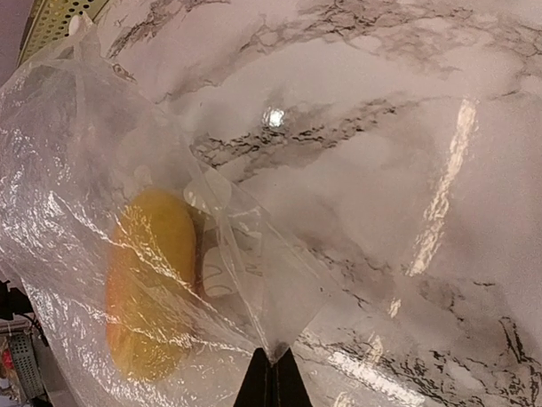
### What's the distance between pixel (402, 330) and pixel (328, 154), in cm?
Best guess: 7.8 centimeters.

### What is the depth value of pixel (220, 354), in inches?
The depth is 6.1 inches.

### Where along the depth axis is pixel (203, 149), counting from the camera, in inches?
About 6.8 inches.

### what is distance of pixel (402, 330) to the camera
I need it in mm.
106 millimeters or so.

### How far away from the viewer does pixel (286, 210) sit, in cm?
13.9 centimeters, roughly.

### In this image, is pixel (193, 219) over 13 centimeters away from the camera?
yes

